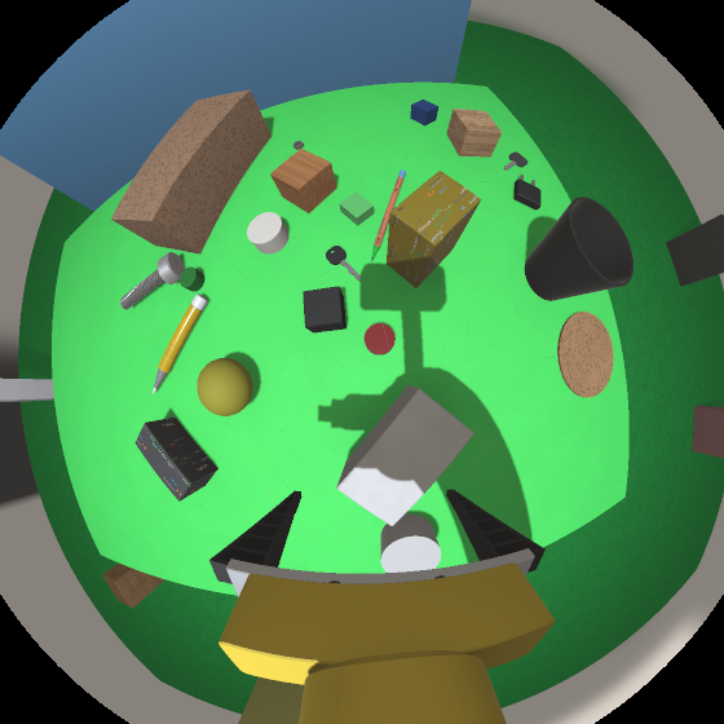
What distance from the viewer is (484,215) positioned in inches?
10.21

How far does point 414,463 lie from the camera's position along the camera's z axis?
0.182 m

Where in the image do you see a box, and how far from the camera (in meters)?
(428,226), 0.165 meters

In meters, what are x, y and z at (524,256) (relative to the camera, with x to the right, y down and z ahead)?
(0.188, -0.122, 0.254)

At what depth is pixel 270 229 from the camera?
244 millimetres

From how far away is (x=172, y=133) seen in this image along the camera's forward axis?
0.191 meters

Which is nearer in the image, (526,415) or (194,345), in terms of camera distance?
(526,415)

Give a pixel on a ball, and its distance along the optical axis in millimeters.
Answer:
(224, 387), 212 millimeters

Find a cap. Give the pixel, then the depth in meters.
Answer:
(379,339), 0.245 meters

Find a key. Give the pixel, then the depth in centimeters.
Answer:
[340,259], 26.2 centimeters

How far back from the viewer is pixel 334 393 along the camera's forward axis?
0.850ft

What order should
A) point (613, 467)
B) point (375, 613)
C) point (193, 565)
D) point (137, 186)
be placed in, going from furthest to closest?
point (193, 565), point (613, 467), point (137, 186), point (375, 613)

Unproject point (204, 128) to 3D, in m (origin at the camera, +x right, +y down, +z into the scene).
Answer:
(-0.181, -0.270, 0.186)

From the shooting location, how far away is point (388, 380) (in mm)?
257

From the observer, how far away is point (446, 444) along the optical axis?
182 mm

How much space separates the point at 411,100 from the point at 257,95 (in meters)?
0.346

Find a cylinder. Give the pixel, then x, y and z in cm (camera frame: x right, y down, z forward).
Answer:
[409,546], at (4.4, 17.1, 20.5)

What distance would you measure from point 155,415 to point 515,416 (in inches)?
16.94

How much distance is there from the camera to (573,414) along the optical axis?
9.53 inches

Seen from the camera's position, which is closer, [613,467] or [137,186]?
[137,186]

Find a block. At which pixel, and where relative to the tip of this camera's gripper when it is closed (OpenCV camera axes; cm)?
[402, 455], offset (2.2, -0.9, 4.5)

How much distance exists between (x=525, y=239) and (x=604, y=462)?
30.8 cm
